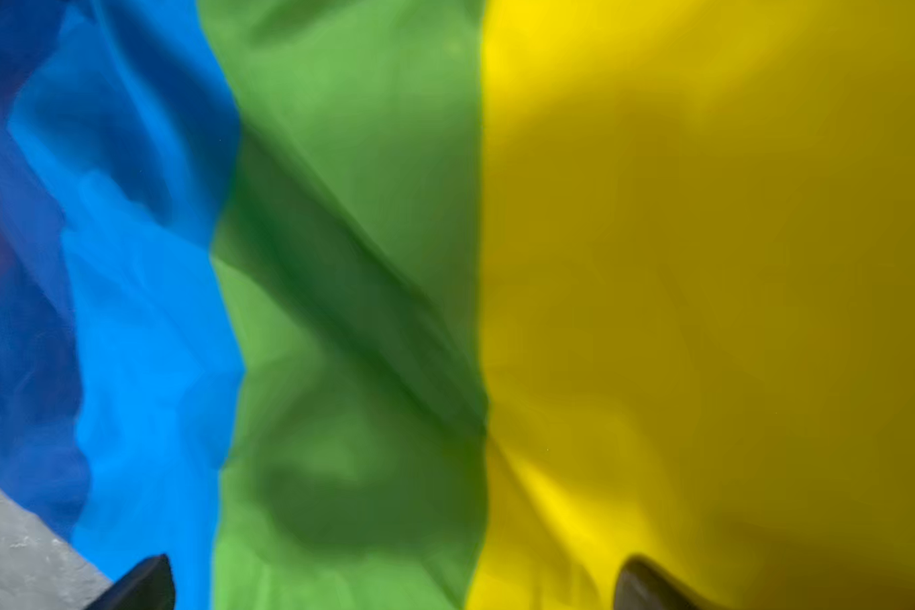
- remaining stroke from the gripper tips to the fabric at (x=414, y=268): 3.2 cm
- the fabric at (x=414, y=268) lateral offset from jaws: Right by 0.5 cm
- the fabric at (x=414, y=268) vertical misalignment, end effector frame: Up by 5.3 cm
